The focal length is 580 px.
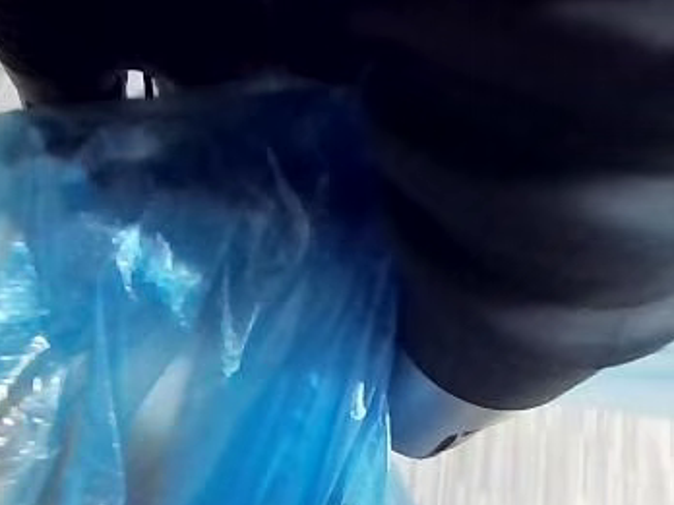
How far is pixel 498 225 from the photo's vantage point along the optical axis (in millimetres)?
61

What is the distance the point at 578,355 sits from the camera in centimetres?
7.0

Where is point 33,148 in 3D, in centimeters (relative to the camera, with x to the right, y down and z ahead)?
(-4.0, -1.3, 8.1)

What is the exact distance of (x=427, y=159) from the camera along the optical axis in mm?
63

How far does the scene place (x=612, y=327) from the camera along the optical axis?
0.07 meters

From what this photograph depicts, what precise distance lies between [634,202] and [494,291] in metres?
0.02

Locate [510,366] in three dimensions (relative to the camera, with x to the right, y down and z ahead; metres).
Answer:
(0.021, 0.014, 0.071)

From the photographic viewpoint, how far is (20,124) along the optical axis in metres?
0.08

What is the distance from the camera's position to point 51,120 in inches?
3.22

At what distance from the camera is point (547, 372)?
0.233ft

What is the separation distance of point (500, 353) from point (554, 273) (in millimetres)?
13

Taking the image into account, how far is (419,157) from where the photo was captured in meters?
0.06

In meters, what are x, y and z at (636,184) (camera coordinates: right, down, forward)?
(0.026, -0.006, 0.054)

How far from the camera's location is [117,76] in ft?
0.26

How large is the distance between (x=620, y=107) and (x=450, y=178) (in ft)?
0.06
